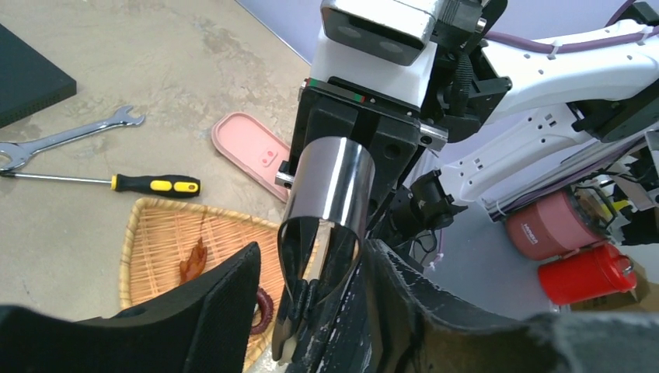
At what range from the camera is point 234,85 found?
1.971 feet

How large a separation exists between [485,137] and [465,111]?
57.7 centimetres

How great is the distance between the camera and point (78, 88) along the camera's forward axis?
439 millimetres

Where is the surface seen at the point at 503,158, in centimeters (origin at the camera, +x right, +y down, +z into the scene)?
(23.9, -4.4, 46.9)

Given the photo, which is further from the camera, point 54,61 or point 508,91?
point 54,61

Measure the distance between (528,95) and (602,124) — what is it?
0.531 ft

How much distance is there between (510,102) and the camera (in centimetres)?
28.5

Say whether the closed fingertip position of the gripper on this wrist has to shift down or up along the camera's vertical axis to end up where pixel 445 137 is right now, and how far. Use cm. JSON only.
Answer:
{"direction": "up", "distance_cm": 5.1}

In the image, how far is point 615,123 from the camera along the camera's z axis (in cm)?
36.3

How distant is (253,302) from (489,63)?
264mm

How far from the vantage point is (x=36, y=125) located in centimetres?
38.9

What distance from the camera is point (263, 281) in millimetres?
432

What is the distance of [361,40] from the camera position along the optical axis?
14.1 centimetres

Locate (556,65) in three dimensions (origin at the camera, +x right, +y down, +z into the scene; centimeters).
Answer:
(19.4, -10.8, 28.8)

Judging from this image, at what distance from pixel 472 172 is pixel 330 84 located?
0.399 m

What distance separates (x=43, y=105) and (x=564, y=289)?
104.6 cm

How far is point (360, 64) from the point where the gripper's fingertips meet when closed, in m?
0.087

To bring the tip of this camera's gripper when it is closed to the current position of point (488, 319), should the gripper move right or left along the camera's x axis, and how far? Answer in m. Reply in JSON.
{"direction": "right", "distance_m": 0.039}

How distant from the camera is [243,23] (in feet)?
2.313

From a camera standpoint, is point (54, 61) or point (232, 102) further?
point (232, 102)

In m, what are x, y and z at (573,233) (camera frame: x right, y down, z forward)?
(0.537, 0.099, 0.744)

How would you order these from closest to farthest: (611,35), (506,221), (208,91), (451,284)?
(611,35), (208,91), (451,284), (506,221)

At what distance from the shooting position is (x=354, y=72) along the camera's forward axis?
163 mm

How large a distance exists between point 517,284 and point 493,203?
8.21 inches

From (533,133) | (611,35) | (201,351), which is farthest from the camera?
(533,133)

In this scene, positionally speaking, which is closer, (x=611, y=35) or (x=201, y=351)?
(x=201, y=351)

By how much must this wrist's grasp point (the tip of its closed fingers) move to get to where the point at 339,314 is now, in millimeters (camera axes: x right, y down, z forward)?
(16, 158, 338)
